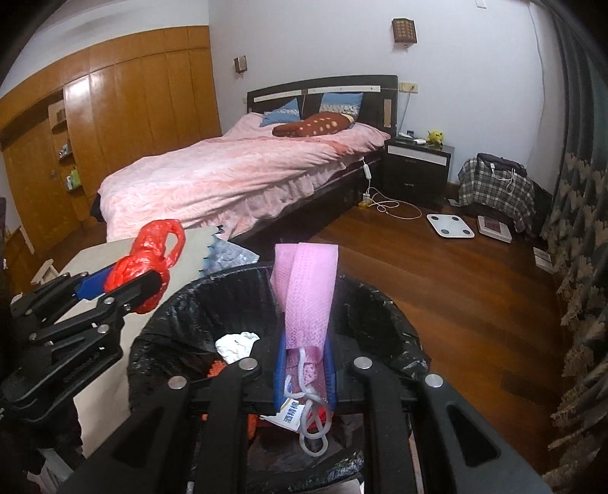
Comparing point x=482, y=123 with point x=210, y=268, the object at greater depth is point x=482, y=123.
Point x=429, y=237 appears at a camera distance of 128.9 cm.
In this photo, of point x=252, y=314 and point x=301, y=210, the one closer to the camera is point x=252, y=314.
A straight line from point x=210, y=268 to point x=429, y=237 would be 128.4 cm long.
As far as I can tell, point x=356, y=64 is 155.3 cm from the camera.
The depth at point x=361, y=268 is 111.9 cm.
The straight-line distance between point x=356, y=64 and point x=482, y=123 is 123.3 cm.
